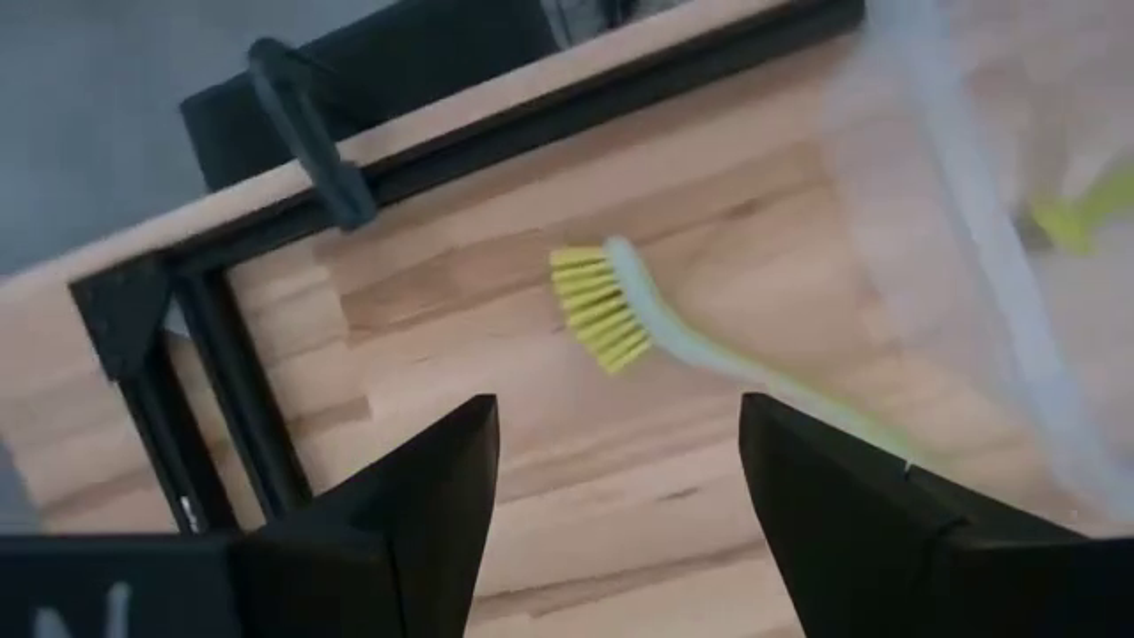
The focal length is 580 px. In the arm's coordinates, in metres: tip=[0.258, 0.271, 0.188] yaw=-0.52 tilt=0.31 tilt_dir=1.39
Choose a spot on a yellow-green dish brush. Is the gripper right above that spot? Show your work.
Yellow-green dish brush: pixel (624, 321)
Where the gripper would land: (631, 345)
Offset right in the picture ≈ -0.003 m
Offset up in the picture ≈ 0.012 m
Picture right, in the arm's axes = (cos(yaw), sin(yaw)) = (cos(-0.52), sin(-0.52)) = (0.868, -0.497)
Picture up, in the arm's axes = (-sin(yaw), cos(yaw)) = (0.497, 0.868)
Move = offset right * picture right + offset up * picture up = -0.003 * (0.868, -0.497) + 0.012 * (0.497, 0.868) = (0.003, 0.012) m
Goal = tip + move = (0.258, 0.271) + (0.003, 0.012) = (0.261, 0.283) m
Distance to move = sqrt(0.003^2 + 0.012^2) = 0.012 m
Lined up (within 0.02 m)? 0.012 < 0.02, so yes
